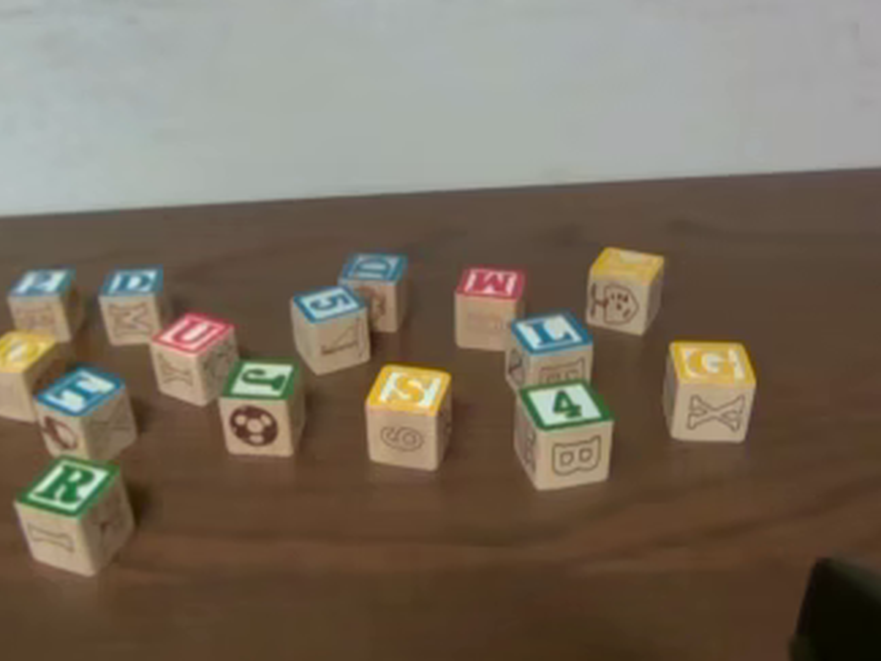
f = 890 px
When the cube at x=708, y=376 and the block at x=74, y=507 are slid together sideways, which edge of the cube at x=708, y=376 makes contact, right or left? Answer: left
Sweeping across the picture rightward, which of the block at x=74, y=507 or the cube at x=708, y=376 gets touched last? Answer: the cube
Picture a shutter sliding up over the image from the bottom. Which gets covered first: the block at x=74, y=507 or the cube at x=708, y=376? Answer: the block
